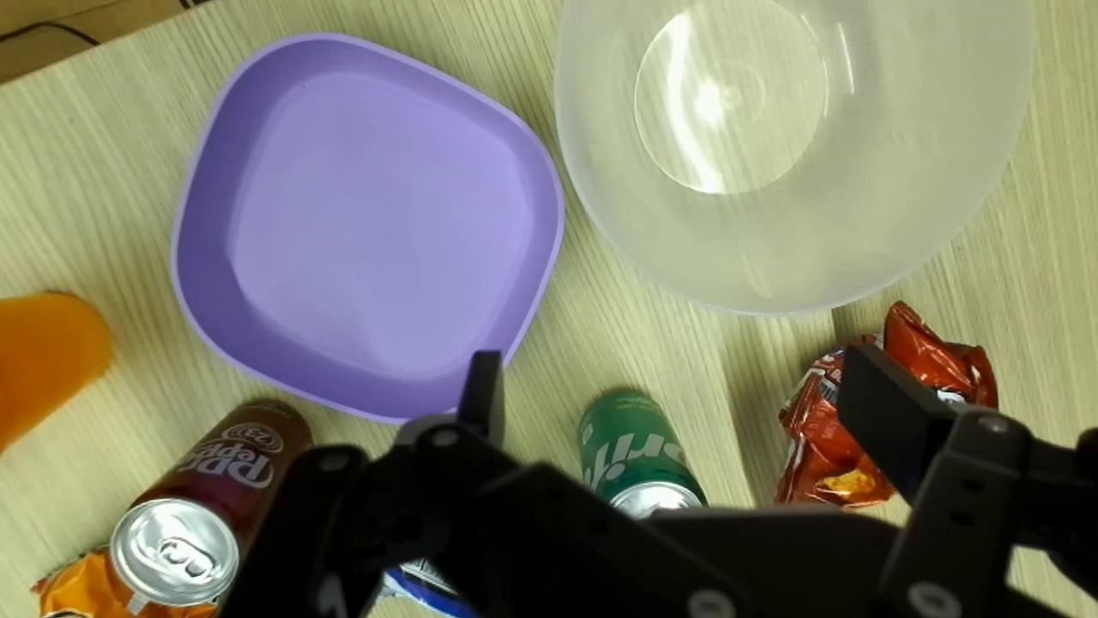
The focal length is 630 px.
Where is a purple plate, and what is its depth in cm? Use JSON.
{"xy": [377, 232], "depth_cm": 34.6}
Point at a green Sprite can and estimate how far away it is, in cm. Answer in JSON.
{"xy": [630, 438], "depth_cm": 31.4}
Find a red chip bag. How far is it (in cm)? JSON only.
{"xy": [835, 455], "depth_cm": 33.6}
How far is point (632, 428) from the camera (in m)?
0.324
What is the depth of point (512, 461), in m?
0.109
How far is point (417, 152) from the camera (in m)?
0.336
